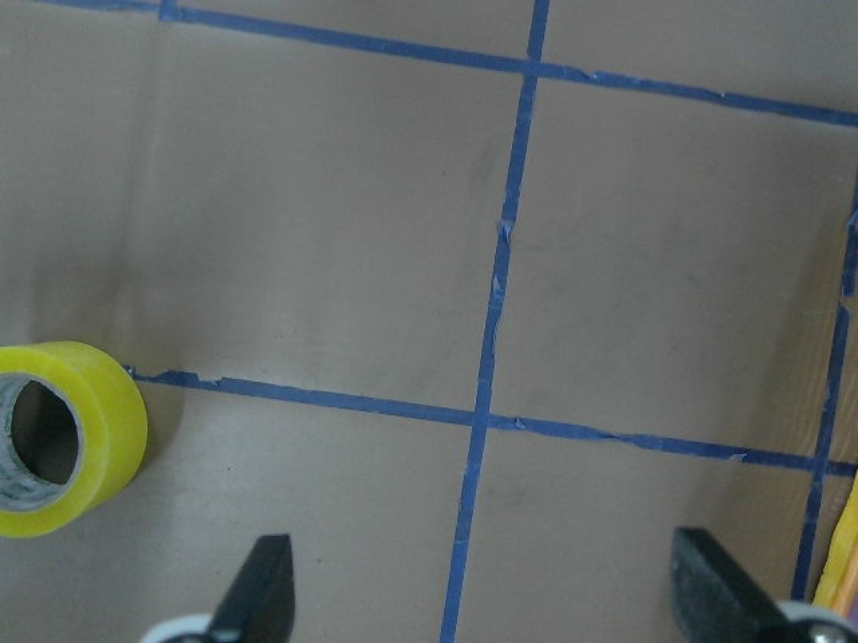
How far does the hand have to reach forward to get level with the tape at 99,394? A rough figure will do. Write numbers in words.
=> twenty-one centimetres
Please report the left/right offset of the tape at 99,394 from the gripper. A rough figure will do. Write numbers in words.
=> twenty-one centimetres left
